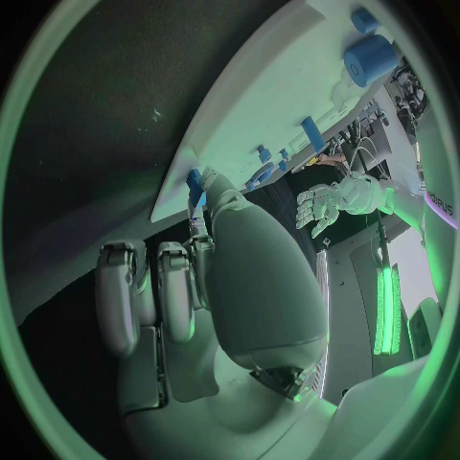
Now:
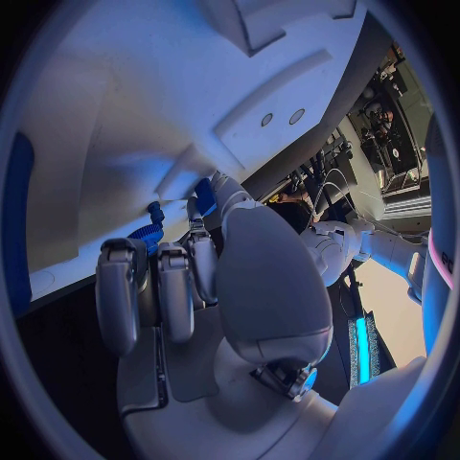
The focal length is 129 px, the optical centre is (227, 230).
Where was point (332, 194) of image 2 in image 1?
[367, 160]
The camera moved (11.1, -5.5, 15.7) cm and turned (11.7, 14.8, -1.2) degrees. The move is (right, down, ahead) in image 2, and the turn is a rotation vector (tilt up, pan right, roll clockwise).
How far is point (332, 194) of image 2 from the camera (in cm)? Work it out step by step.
In image 1: (367, 160)
Lens distortion: too large to triangulate
Estimated depth ≈ 107.0 cm
